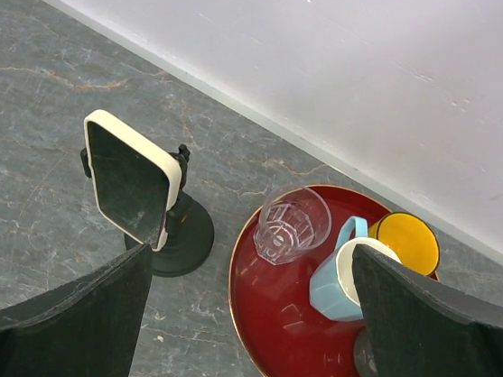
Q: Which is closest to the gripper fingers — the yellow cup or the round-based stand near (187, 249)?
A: round-based stand
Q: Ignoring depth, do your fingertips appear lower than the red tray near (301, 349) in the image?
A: no
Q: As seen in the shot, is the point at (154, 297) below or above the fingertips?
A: below
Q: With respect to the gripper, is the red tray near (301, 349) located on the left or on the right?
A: right
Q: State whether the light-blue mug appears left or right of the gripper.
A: right
